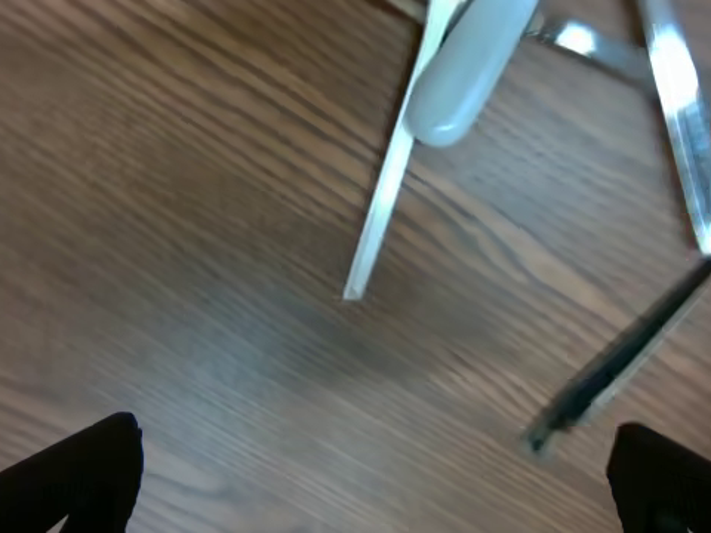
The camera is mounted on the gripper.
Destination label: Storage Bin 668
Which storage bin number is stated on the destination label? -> The destination label states storage bin 668.
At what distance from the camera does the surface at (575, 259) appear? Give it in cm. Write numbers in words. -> eighteen centimetres
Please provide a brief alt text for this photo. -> Several slender white, shiny and dark objects lie on a brown wood-grain surface.
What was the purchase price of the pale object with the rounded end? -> The photo cannot show that.
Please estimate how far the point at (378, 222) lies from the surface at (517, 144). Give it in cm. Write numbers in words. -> six centimetres
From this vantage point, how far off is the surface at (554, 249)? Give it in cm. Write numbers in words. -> eighteen centimetres
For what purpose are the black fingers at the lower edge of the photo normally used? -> They are normally used to grasp and hold objects.
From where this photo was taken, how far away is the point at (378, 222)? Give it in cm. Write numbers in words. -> eighteen centimetres
